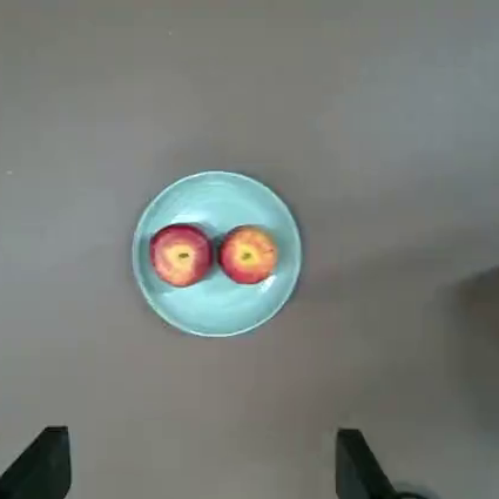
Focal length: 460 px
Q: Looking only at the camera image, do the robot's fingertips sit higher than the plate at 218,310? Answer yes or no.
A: no
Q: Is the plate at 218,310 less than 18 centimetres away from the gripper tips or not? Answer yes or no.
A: no
